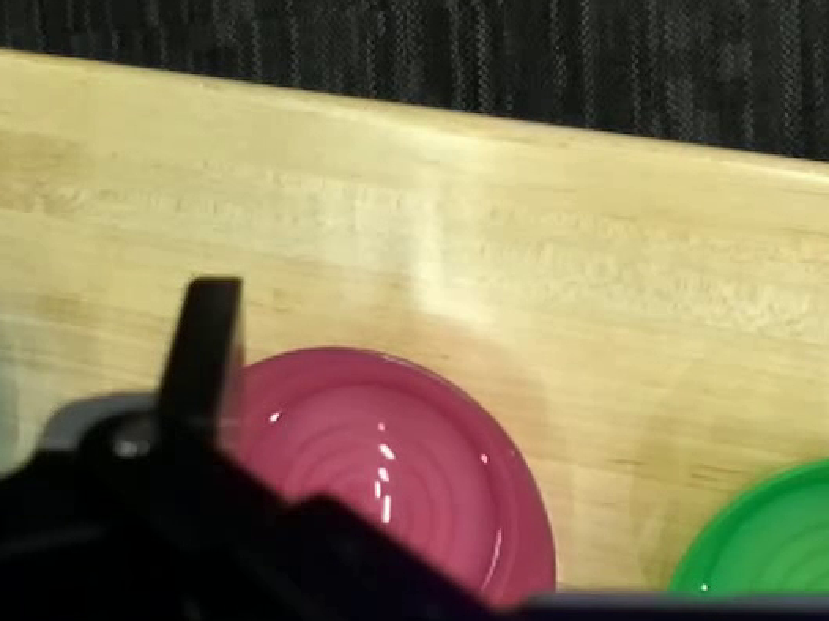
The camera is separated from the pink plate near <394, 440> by 14 inches.
